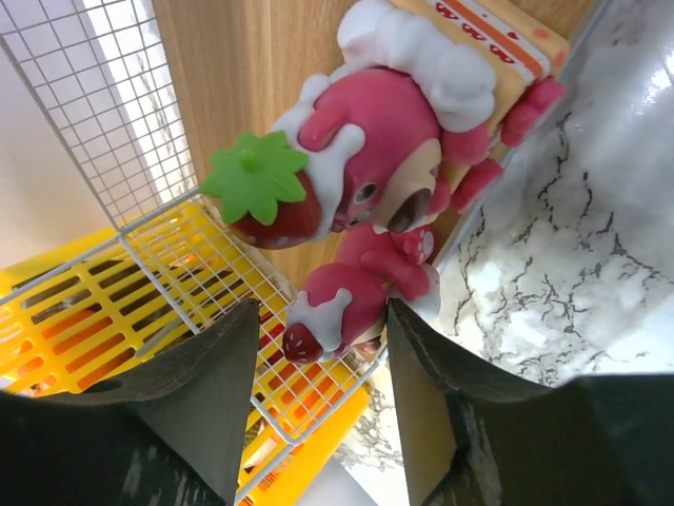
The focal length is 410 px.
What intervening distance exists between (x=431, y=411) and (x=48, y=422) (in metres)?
0.06

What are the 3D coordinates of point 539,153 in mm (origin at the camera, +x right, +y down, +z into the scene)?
(57, -29, 116)

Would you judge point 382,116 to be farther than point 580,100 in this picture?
No

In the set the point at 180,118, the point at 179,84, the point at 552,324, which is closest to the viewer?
the point at 552,324

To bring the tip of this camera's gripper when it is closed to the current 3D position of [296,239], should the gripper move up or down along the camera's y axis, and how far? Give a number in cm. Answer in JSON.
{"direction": "up", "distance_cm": 2.3}

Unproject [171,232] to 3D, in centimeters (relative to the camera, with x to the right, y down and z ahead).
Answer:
(-13.2, -1.8, 32.2)

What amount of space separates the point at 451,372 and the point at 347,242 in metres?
0.08

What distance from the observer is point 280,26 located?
14.6 centimetres

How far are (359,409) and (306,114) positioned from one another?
29.3 centimetres

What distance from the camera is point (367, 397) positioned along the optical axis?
33.7cm

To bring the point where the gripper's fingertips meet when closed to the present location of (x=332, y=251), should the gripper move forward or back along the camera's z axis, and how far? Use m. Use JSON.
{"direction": "forward", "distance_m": 0.070}

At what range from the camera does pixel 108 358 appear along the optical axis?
29.5 centimetres

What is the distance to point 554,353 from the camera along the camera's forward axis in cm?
15.9

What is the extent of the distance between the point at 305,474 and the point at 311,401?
5.0cm

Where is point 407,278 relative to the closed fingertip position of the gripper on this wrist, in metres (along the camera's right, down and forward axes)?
(0.030, -0.011, -0.002)

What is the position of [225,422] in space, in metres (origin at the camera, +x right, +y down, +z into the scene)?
(-0.029, 0.042, 0.104)

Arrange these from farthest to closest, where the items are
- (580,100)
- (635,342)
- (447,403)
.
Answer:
(635,342)
(580,100)
(447,403)

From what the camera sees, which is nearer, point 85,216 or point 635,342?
point 635,342

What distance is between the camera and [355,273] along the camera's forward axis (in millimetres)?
144

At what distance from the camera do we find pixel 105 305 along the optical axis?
0.31 m

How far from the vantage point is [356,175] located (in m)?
0.08

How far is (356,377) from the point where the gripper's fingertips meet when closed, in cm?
19.2

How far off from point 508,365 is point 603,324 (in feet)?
0.20

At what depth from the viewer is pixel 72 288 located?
1.033ft

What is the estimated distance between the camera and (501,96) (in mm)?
77

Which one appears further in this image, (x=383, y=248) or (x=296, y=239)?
(x=383, y=248)
